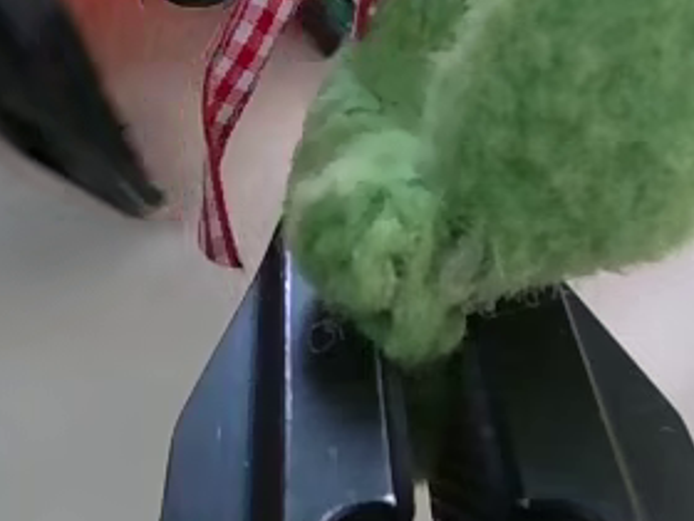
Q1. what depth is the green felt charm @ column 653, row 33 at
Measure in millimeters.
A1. ~57 mm

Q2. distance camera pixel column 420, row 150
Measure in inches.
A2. ~2.6 in

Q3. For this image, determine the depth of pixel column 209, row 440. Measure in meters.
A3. ~0.064 m

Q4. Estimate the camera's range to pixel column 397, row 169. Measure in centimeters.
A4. ~6.7 cm

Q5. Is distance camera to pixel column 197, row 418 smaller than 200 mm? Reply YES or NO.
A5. YES

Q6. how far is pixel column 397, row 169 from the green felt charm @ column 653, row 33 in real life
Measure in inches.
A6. ~0.7 in

